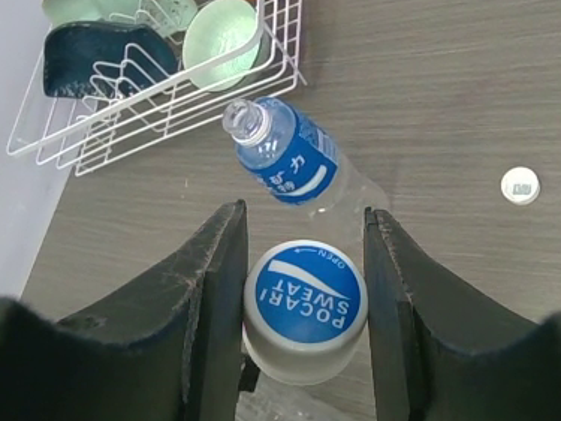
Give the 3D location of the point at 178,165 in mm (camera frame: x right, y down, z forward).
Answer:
(-127, -57, 744)

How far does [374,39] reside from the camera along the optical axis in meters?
0.64

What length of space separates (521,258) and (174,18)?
574 mm

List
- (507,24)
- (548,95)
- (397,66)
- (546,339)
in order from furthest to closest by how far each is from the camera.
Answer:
1. (397,66)
2. (507,24)
3. (548,95)
4. (546,339)

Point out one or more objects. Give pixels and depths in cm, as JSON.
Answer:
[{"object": "held cap", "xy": [305, 313], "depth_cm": 13.0}]

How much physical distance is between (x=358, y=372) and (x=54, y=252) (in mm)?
489

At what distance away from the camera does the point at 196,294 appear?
0.301 ft

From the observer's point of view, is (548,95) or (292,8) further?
(292,8)

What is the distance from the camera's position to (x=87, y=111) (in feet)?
2.91

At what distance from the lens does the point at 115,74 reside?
2.560ft

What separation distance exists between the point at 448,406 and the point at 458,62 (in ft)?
1.82

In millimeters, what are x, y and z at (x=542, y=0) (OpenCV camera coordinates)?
(255, -203, 535)

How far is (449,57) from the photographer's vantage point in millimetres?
573

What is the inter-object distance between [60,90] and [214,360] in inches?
31.08

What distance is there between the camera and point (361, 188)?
51.2cm

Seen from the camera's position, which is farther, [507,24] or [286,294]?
[507,24]

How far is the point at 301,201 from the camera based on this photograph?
47.0 centimetres

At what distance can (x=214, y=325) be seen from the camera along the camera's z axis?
0.10m
